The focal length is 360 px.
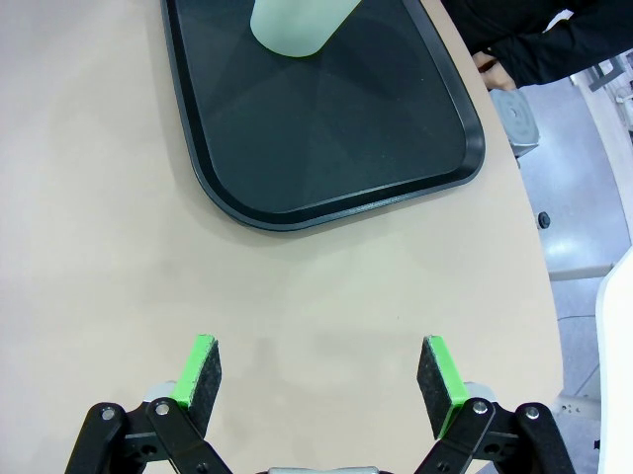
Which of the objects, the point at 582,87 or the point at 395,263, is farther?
the point at 582,87

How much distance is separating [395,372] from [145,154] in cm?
24.2

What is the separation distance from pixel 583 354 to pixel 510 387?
1739 millimetres

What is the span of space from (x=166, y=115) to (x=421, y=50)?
25.3 centimetres

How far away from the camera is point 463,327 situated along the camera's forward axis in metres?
0.285

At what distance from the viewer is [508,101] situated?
0.966 metres

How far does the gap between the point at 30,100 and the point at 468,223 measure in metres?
0.381

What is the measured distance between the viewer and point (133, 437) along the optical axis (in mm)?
81

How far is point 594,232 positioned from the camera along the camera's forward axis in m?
1.675

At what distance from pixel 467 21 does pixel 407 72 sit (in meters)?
0.303

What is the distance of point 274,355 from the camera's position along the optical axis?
0.232 m

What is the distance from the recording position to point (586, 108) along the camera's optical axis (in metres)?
1.883

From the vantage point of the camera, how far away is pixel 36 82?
7.52 inches

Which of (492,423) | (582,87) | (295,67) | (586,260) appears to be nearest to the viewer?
(492,423)

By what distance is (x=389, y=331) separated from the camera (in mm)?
261

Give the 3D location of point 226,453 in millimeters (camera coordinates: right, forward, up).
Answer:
(-63, 211, -144)

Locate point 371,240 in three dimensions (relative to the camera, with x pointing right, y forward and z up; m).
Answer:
(0.040, 0.266, 0.003)

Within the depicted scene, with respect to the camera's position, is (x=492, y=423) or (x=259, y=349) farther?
(x=259, y=349)

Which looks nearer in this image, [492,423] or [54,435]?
[492,423]

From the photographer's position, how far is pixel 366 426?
24.6cm

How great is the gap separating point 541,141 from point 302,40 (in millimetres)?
1814

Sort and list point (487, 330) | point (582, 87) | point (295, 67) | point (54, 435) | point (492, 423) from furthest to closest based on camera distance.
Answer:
point (582, 87) → point (487, 330) → point (295, 67) → point (54, 435) → point (492, 423)

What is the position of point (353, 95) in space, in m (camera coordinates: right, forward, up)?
(0.030, 0.276, 0.124)
